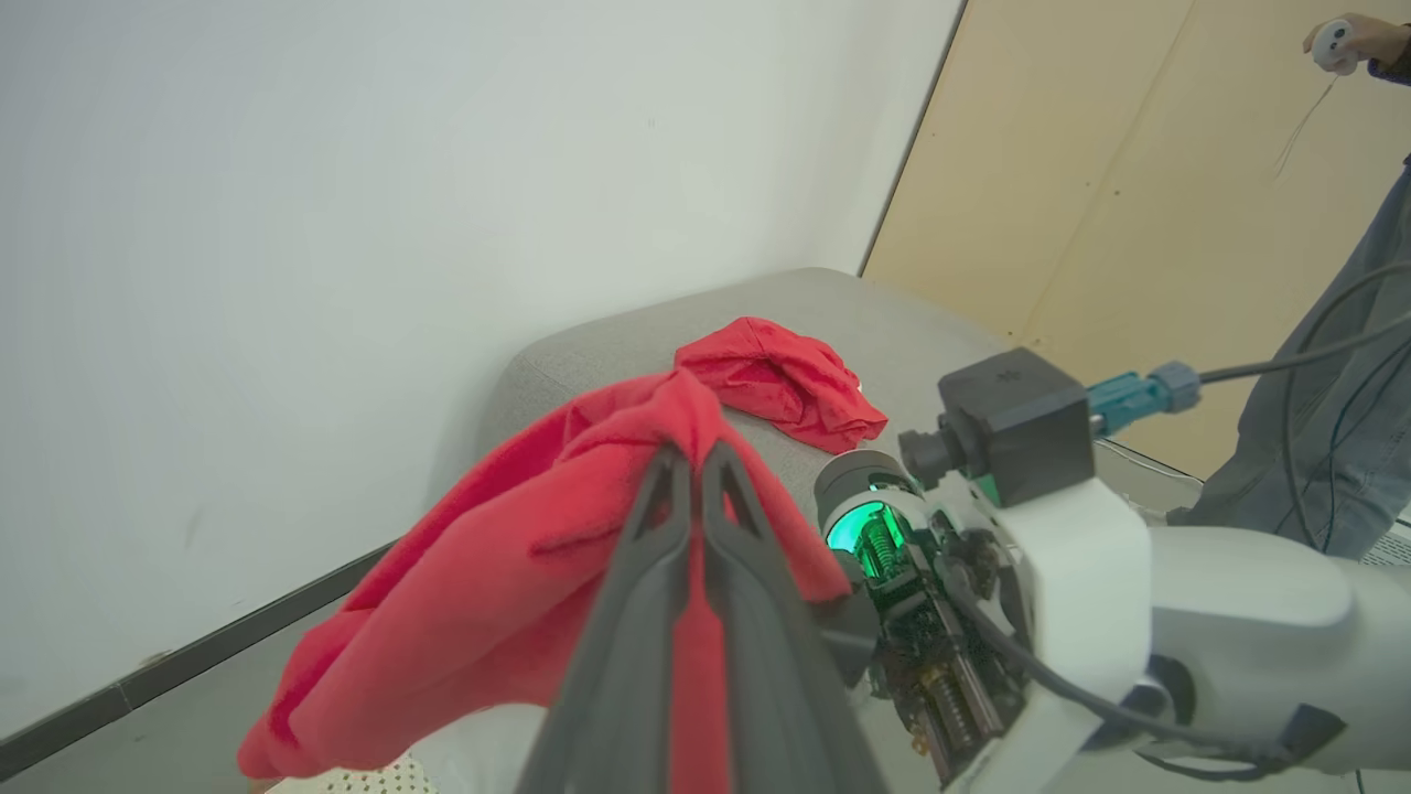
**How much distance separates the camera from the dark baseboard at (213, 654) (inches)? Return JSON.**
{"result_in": 21}

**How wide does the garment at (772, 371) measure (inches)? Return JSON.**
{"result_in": 4}

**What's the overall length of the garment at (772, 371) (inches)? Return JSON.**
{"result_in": 8}

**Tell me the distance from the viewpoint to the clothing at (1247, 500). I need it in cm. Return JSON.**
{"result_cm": 86}

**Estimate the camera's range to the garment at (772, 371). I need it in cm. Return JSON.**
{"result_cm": 54}

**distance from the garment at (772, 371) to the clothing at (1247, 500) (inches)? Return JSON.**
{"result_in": 37}

